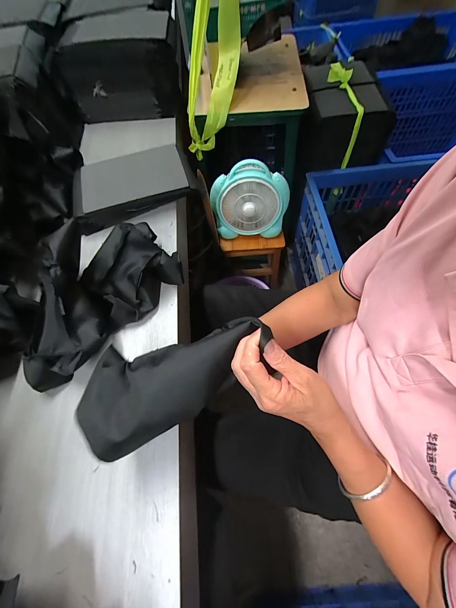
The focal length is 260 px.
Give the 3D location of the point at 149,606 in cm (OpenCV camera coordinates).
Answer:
(-8.8, 34.0, 28.7)

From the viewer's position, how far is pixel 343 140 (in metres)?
0.897

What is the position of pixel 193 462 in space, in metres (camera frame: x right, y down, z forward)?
(-0.061, 0.277, 0.447)

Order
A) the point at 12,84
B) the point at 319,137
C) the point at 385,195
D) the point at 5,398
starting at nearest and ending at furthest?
the point at 5,398 < the point at 12,84 < the point at 319,137 < the point at 385,195

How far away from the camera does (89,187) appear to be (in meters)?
0.604

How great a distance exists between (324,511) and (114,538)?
1.010 ft

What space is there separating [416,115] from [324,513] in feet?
6.081

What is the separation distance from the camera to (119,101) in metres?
0.685

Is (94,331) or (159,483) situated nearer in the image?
(159,483)

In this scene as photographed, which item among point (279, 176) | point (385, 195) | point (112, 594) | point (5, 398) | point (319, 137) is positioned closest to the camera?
point (112, 594)

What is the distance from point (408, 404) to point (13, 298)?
544 millimetres

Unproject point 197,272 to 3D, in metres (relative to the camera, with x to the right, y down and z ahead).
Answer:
(-0.119, -0.124, 0.995)

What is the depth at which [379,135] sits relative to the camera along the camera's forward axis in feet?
3.069

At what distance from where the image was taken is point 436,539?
0.252 meters

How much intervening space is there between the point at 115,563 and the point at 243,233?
811 millimetres

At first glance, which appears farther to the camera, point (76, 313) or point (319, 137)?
point (319, 137)

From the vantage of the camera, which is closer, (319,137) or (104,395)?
(104,395)

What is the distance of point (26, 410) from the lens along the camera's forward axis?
15.33 inches

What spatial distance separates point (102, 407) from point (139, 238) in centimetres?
28.3

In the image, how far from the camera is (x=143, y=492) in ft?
1.109

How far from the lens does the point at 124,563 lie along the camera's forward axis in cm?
30.5

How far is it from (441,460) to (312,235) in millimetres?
889

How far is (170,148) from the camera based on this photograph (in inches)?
22.61
